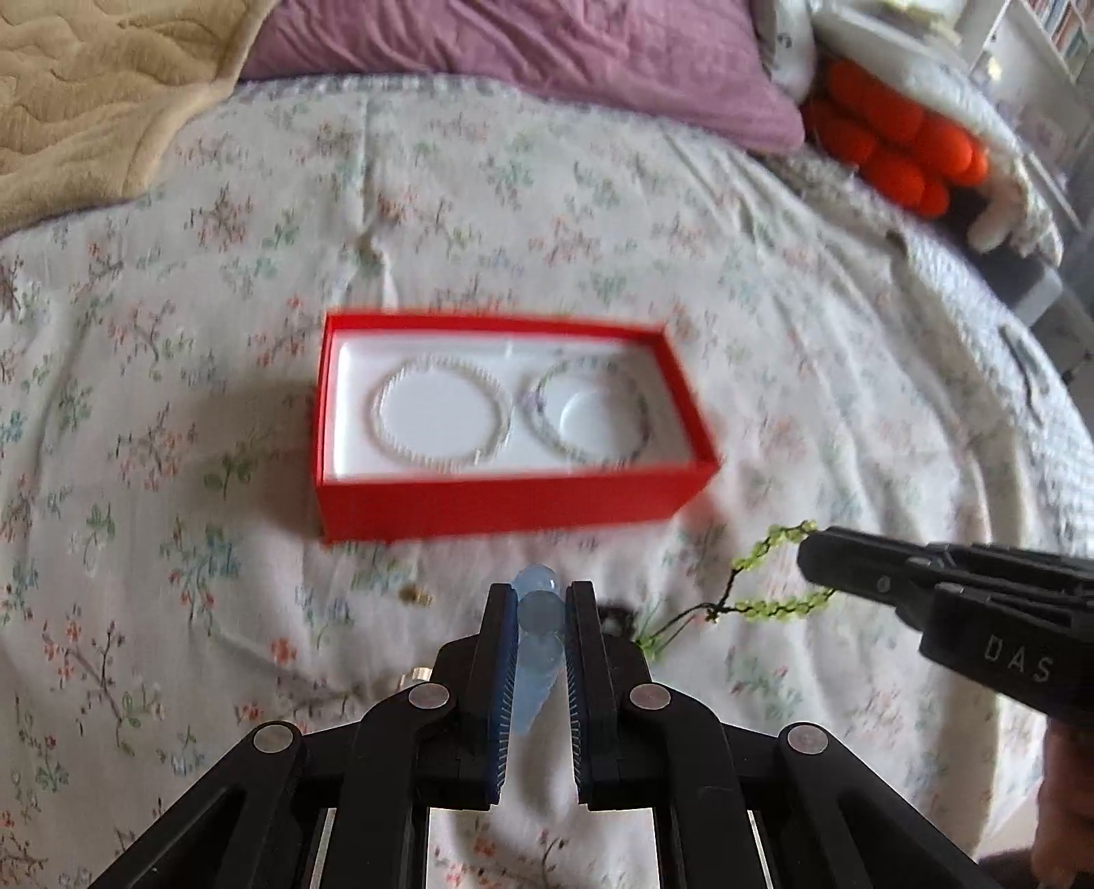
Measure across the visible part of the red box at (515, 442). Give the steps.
Physical span ≈ 10.7 cm
Edges: (514, 314), (516, 533)
Apparent span = √((516 − 514)² + (533 − 314)²) = 219 px
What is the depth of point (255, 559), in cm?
19.1
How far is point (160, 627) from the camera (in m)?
0.16
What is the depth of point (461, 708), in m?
0.08
